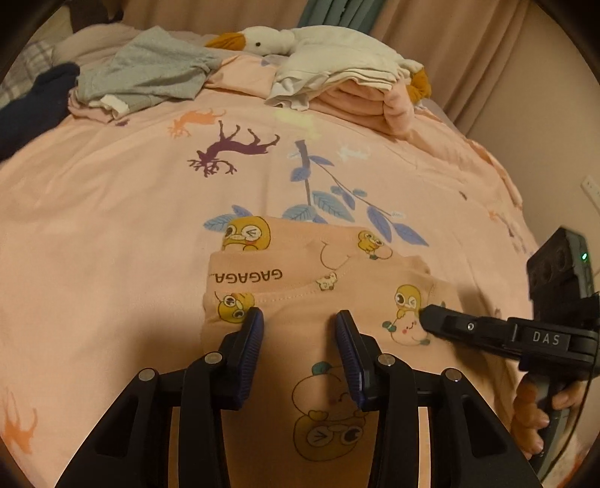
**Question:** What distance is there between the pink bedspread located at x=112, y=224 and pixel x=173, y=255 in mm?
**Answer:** 59mm

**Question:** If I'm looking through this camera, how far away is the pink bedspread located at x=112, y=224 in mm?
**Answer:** 120mm

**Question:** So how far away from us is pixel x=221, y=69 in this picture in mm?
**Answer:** 318mm

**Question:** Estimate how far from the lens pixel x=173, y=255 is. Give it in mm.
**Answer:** 124mm

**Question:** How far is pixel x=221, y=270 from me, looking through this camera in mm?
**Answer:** 113mm

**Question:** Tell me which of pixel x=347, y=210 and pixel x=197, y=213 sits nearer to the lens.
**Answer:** pixel x=197, y=213

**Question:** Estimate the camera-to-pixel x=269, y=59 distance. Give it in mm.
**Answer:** 356mm

